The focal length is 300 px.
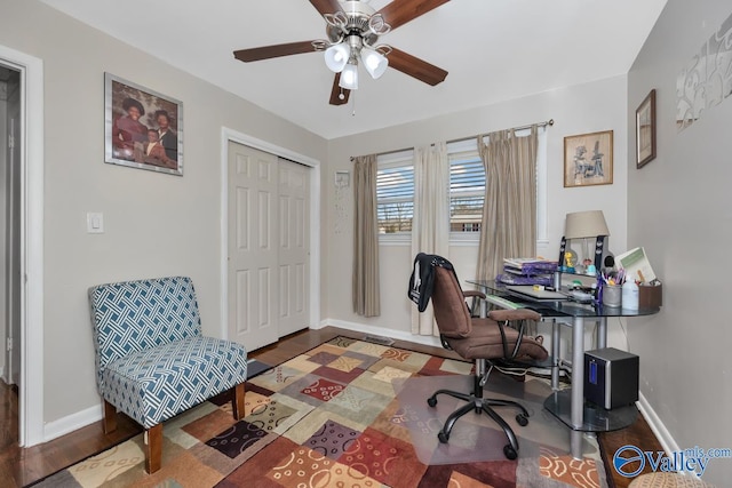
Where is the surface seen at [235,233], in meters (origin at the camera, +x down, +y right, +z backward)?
(-0.10, -1.27, -2.91)

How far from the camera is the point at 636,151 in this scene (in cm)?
215

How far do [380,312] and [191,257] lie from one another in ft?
6.86

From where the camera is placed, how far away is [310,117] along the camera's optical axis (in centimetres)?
331

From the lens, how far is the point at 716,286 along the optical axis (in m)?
1.25

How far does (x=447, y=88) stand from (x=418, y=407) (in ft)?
8.57

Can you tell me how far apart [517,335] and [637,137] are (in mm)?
1701

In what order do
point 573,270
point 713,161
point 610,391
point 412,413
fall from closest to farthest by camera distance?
point 713,161 < point 610,391 < point 412,413 < point 573,270

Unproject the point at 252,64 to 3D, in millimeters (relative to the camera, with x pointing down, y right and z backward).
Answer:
(-1389, -880, -2314)

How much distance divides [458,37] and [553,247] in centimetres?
189

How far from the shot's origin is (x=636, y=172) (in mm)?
2197

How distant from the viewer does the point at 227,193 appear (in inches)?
108

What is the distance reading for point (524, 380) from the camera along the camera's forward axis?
2457mm

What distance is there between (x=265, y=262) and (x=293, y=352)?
99 cm

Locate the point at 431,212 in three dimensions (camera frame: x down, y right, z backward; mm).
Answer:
(-339, 695, -3164)

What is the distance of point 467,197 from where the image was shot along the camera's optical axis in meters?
3.07

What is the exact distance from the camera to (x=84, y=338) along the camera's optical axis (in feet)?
6.18

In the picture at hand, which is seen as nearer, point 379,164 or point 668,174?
point 668,174

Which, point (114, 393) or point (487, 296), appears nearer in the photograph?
point (114, 393)

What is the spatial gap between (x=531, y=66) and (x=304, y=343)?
3322mm

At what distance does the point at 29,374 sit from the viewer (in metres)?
1.68

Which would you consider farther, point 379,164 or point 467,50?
point 379,164

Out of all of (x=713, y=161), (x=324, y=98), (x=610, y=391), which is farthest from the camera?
(x=324, y=98)
